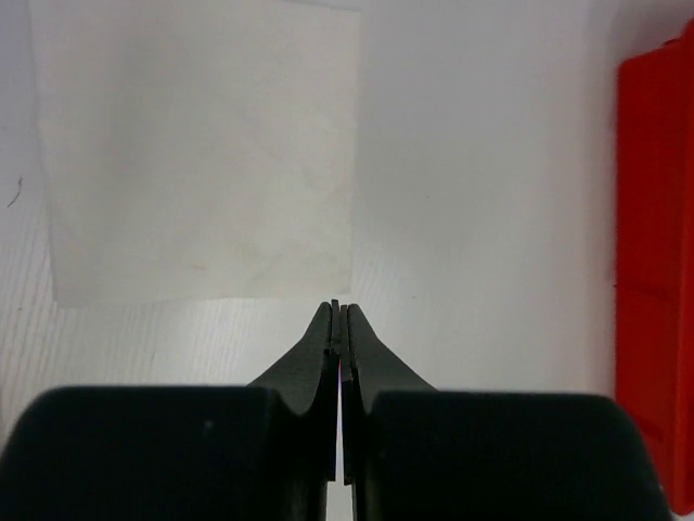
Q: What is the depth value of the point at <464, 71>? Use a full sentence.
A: The picture puts the point at <464, 71> at a depth of 12.9 in.
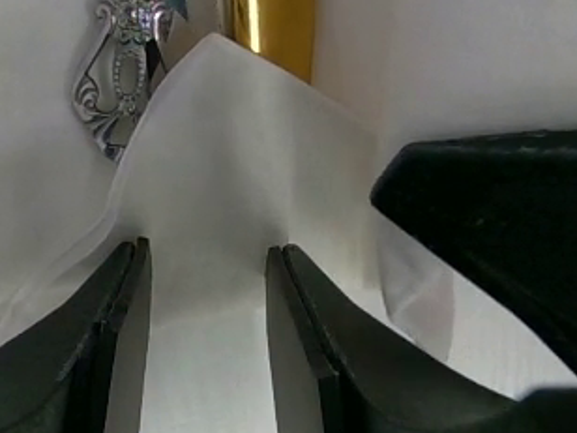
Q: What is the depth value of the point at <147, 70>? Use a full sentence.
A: The picture puts the point at <147, 70> at a depth of 5.5 in.
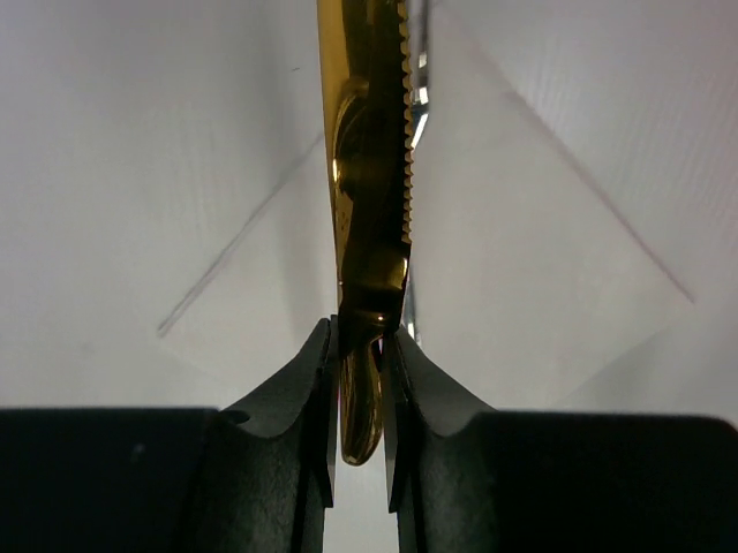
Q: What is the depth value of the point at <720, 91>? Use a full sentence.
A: The picture puts the point at <720, 91> at a depth of 7.3 in.
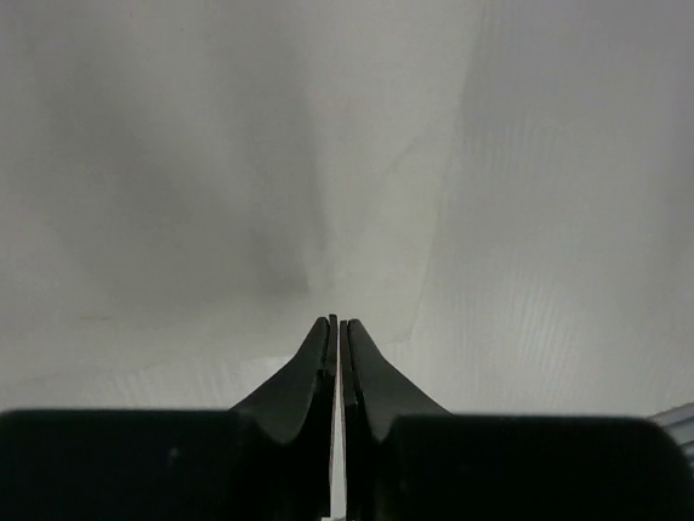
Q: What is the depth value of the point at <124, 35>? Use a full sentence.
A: The picture puts the point at <124, 35> at a depth of 4.5 in.
